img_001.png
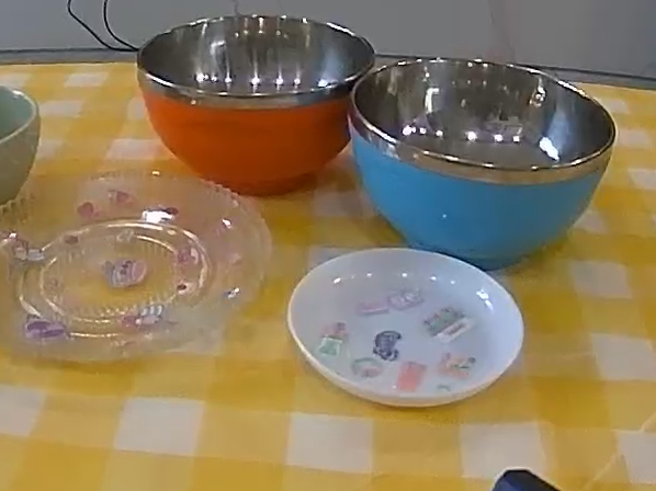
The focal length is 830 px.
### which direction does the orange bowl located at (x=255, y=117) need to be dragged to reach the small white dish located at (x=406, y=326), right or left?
right

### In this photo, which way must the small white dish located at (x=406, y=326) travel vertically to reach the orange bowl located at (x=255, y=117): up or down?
up

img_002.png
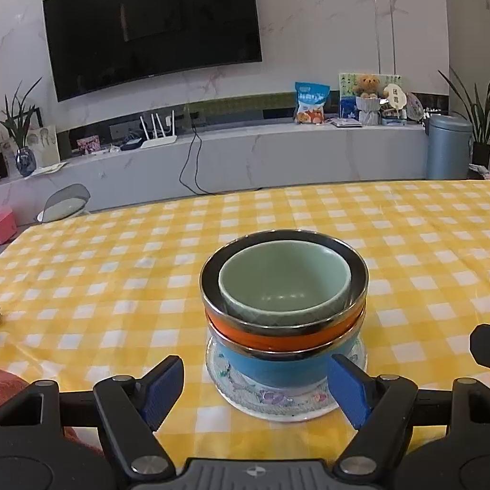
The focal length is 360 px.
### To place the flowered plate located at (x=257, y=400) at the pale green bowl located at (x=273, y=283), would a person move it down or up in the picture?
up

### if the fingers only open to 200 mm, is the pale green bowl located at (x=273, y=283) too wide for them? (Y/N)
N

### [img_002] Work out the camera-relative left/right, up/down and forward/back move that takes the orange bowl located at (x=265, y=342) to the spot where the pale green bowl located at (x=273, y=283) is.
7 mm to the right / 41 mm up / 37 mm forward

